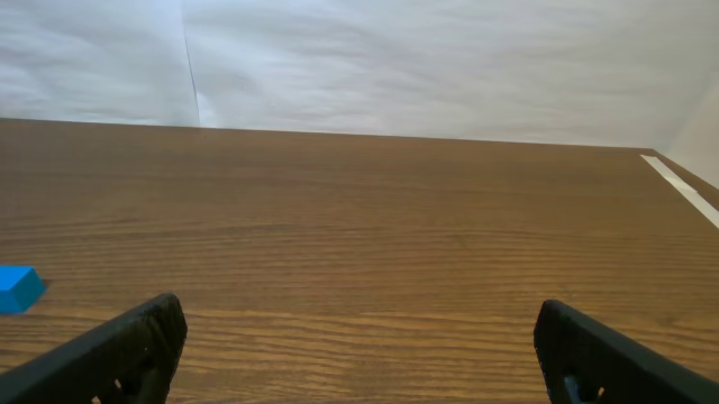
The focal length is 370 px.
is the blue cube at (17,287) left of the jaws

Yes

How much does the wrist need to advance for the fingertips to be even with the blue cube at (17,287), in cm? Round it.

14

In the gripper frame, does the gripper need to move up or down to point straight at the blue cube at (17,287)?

down

